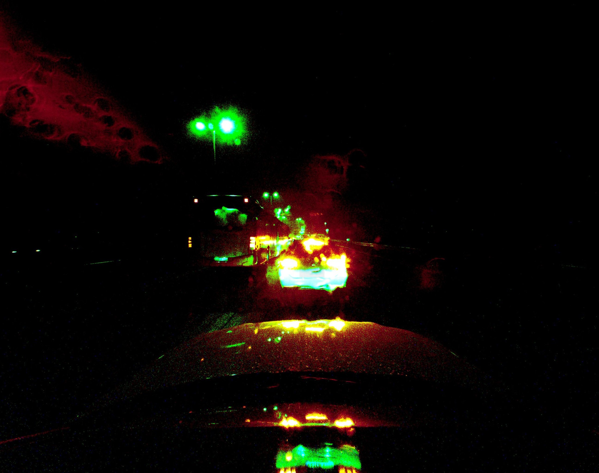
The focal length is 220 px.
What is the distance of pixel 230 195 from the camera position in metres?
8.34

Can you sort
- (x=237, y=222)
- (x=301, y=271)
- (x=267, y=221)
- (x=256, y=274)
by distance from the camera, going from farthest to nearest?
(x=267, y=221) > (x=256, y=274) > (x=237, y=222) > (x=301, y=271)

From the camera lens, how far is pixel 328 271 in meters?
5.24

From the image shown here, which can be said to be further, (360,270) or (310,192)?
(360,270)

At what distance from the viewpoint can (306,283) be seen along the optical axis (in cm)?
519

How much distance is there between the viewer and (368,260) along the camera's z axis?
43.5 ft

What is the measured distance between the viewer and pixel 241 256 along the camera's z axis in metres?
8.26

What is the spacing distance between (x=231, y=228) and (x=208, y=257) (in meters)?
1.35

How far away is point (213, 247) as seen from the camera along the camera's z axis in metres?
8.24

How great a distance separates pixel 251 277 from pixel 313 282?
3.90 meters

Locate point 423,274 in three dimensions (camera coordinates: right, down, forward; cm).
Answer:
(462, 148, 865)

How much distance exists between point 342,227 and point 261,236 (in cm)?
5313

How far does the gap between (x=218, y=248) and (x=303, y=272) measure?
4.36 meters

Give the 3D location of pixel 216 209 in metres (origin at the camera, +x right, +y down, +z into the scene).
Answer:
(-3.21, -0.93, 8.27)

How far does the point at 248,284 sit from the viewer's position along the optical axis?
293 inches

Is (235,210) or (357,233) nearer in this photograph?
(235,210)

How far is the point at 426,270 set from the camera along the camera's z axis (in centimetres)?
962

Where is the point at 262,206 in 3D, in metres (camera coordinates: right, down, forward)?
(-2.07, -1.43, 11.18)

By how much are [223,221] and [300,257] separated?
4.24m

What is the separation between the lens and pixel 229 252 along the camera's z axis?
325 inches

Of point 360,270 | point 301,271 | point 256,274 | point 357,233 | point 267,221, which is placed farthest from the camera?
point 357,233

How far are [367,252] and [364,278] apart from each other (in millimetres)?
11892

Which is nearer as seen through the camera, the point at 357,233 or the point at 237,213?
the point at 237,213
